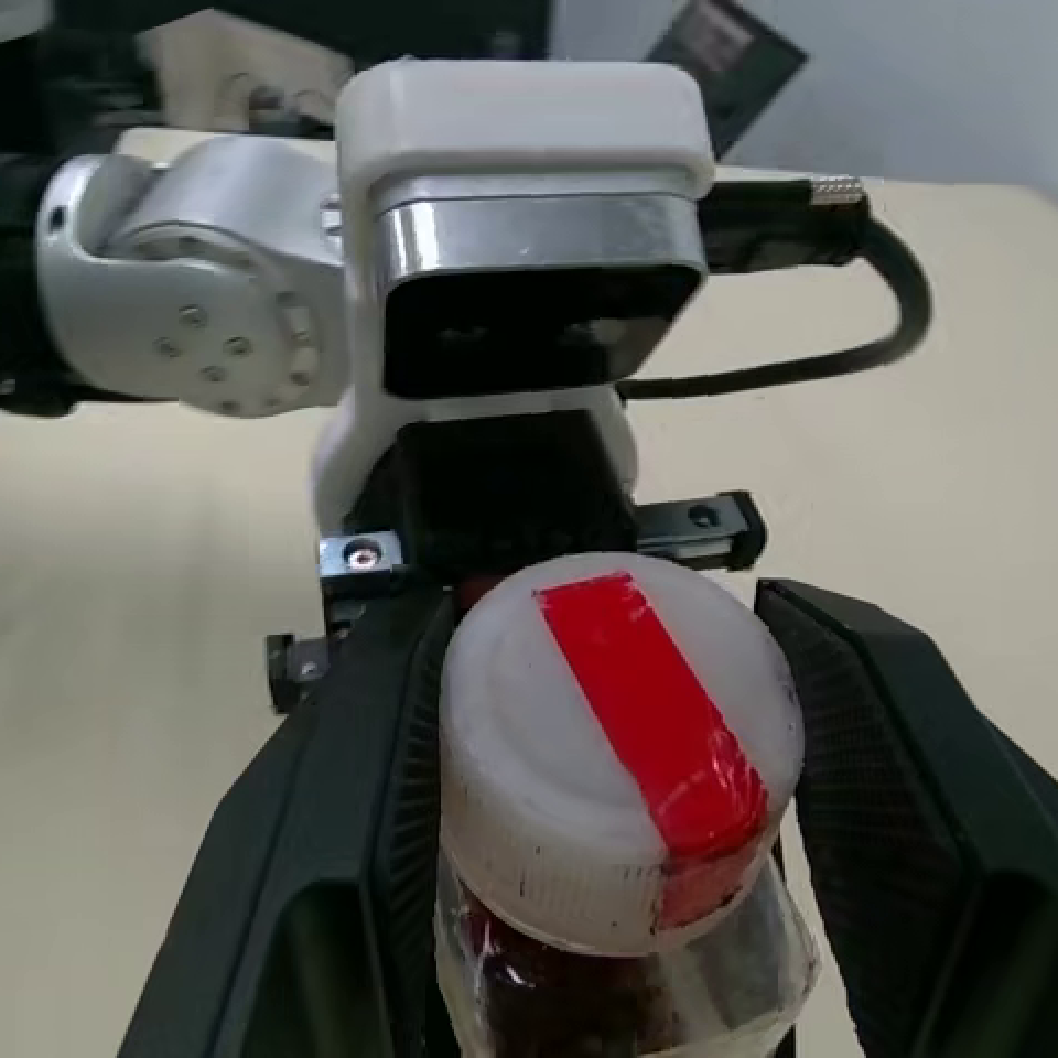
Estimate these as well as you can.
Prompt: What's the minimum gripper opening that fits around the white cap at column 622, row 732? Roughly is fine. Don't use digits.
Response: Three centimetres

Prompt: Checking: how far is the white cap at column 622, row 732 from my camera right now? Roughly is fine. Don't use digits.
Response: Eight centimetres

